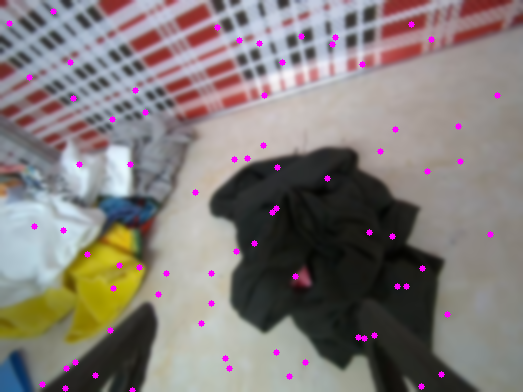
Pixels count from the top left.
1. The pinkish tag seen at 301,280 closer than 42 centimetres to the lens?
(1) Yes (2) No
1
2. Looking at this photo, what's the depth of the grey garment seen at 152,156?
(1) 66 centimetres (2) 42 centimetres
2
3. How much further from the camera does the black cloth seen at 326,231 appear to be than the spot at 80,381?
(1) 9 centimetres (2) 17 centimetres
2
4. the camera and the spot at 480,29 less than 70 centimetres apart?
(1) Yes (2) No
1
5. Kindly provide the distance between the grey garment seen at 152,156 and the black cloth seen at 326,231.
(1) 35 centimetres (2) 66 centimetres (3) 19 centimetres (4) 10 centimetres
1
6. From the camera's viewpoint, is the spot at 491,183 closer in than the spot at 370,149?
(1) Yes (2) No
1
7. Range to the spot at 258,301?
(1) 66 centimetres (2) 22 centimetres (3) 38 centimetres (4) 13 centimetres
2
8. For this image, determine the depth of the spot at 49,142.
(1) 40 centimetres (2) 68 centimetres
2
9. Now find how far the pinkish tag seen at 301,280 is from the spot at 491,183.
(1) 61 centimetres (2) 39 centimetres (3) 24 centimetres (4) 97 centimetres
3
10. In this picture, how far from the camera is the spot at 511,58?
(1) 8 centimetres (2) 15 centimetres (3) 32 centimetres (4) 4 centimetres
3
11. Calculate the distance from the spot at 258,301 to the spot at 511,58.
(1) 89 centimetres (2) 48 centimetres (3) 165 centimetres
2
